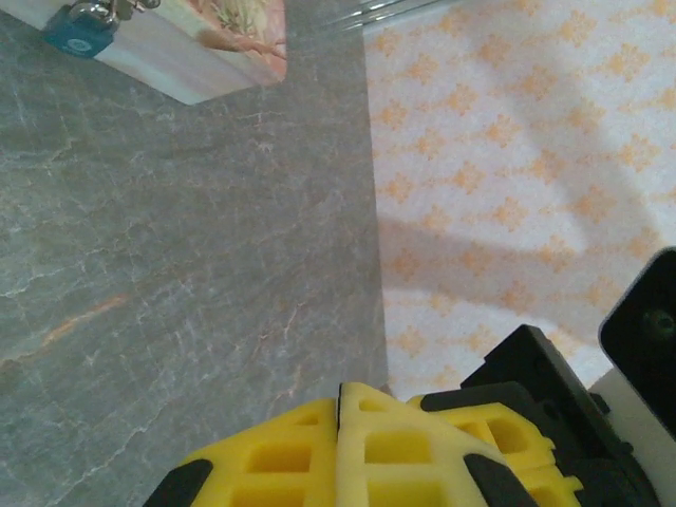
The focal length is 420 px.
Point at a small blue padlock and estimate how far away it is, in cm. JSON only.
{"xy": [80, 31], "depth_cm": 21.1}
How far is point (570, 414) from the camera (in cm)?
13.3
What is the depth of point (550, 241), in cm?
66.9
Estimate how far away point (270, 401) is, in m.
0.398
